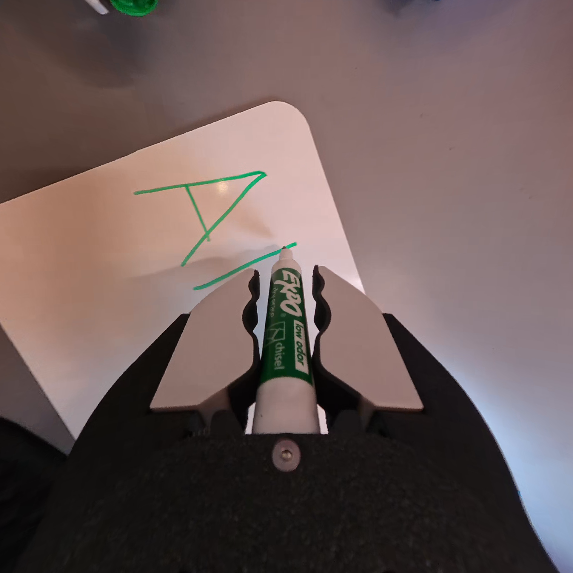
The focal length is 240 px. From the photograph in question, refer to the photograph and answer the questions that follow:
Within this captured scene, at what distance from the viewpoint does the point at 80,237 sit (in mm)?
153

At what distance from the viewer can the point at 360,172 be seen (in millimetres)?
167

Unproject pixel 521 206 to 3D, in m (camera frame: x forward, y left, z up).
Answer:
(0.183, -0.179, 0.061)

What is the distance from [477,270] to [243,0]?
0.789 feet

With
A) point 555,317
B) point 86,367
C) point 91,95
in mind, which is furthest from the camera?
point 555,317

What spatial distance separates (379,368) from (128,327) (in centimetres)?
16.4

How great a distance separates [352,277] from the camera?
176 mm

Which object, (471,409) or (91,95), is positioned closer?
(471,409)

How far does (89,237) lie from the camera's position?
153mm

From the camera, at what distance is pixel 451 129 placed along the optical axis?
0.17 m

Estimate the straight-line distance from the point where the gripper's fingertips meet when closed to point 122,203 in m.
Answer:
0.11

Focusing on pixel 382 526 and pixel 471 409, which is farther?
pixel 471 409

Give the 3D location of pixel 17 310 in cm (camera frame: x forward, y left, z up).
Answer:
(15.4, 17.3, -1.5)

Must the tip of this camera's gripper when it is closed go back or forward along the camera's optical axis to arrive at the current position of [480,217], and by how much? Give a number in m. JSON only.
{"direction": "forward", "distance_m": 0.037}

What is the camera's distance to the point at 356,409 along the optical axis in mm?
65

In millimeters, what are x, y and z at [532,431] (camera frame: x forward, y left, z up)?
(214, -220, -129)

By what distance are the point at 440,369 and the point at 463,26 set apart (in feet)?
0.75

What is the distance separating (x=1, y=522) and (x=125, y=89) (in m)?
0.28

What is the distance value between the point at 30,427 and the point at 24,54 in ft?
0.77

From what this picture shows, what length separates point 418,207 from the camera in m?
0.17

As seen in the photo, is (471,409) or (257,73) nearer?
(471,409)

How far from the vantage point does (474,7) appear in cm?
16.0

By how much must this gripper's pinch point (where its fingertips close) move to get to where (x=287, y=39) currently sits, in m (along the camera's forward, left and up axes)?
(0.006, -0.001, 0.147)

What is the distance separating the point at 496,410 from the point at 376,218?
0.20m

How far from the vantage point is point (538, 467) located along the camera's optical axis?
22.1 cm

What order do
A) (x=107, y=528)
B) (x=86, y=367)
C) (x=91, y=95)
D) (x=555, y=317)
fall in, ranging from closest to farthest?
(x=107, y=528), (x=91, y=95), (x=86, y=367), (x=555, y=317)

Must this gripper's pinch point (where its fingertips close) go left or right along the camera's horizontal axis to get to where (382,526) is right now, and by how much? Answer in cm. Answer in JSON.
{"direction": "right", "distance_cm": 1.7}
